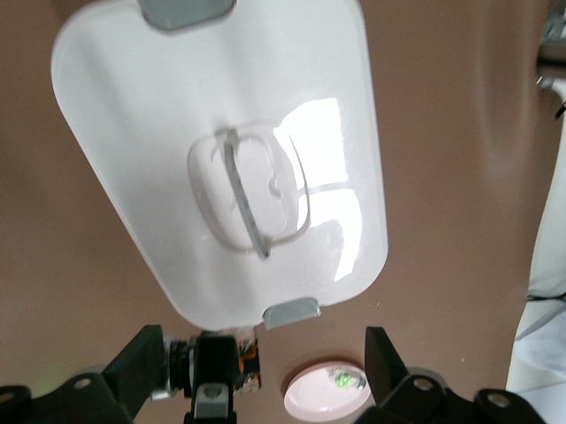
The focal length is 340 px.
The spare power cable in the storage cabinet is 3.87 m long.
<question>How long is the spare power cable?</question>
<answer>The spare power cable is 3.87 m long.</answer>
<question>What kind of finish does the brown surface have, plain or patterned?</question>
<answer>It's a plain brown with no printed pattern, just some soft reflections.</answer>
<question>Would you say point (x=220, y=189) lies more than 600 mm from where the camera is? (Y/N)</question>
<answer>N</answer>
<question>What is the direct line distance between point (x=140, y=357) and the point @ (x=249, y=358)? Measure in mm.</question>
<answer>143 mm</answer>
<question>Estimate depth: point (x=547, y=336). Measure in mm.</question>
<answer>744 mm</answer>
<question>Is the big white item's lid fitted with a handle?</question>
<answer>Yes, there's a handle near the middle of it.</answer>
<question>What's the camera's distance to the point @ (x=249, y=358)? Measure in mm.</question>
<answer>258 mm</answer>
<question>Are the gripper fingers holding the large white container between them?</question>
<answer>No, they aren't.</answer>
